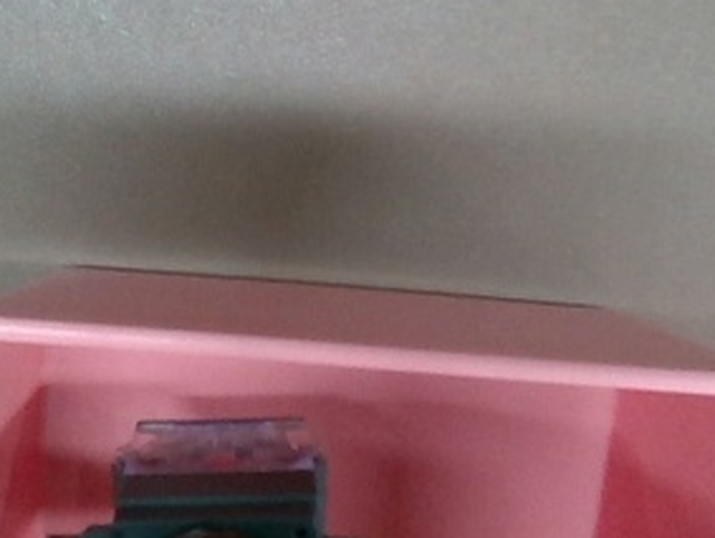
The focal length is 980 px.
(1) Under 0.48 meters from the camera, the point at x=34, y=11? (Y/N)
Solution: Y.
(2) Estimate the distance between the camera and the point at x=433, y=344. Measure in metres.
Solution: 0.158 meters.
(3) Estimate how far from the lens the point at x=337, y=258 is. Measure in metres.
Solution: 0.214 meters.
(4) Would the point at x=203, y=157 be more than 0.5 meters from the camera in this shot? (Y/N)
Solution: N.
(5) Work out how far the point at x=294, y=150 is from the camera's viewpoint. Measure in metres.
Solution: 0.208 meters.
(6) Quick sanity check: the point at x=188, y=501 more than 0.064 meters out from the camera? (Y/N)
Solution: Y.
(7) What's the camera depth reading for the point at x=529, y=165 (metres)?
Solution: 0.214 meters.
